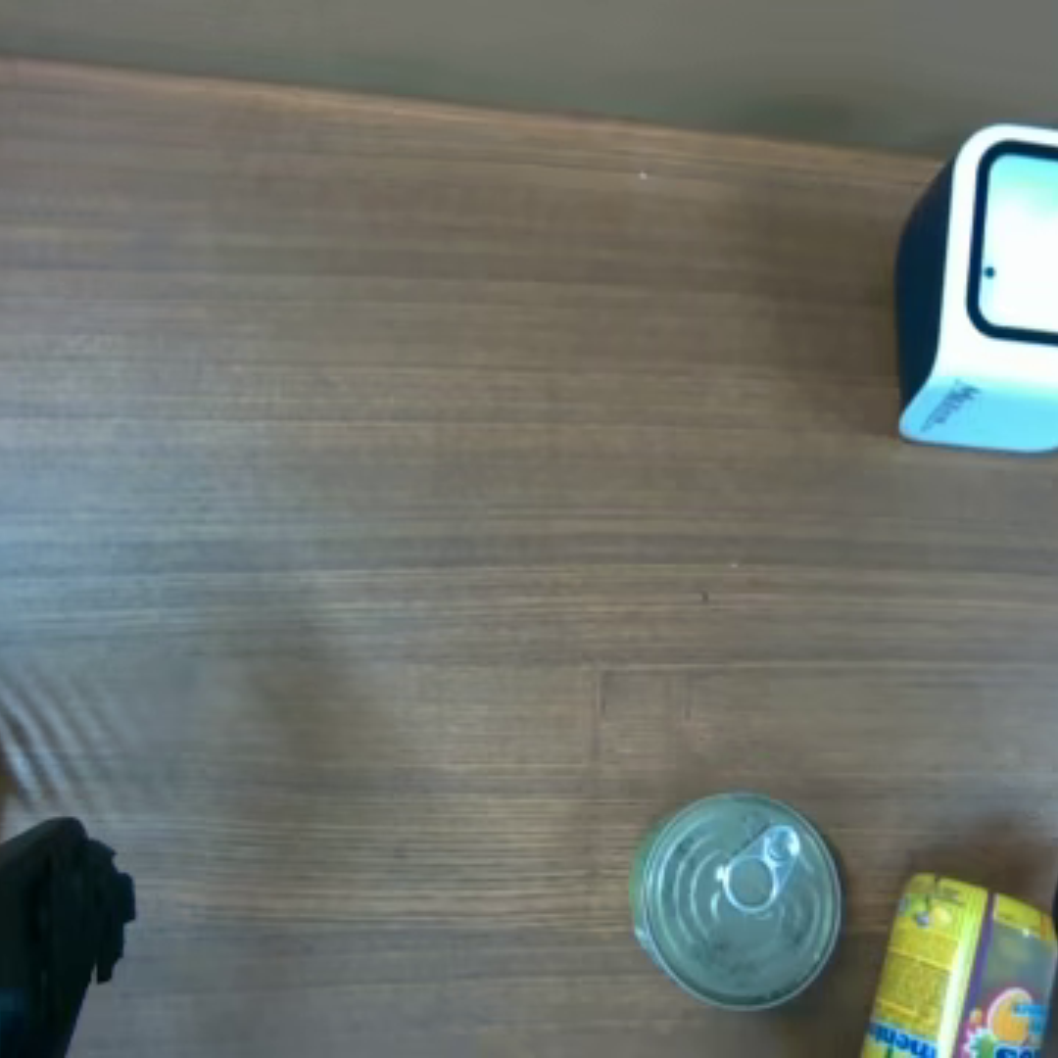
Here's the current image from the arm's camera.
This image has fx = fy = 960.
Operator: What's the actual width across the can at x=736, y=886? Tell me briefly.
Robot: I'd estimate 7.8 cm.
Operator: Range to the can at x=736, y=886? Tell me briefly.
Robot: 35.1 cm.
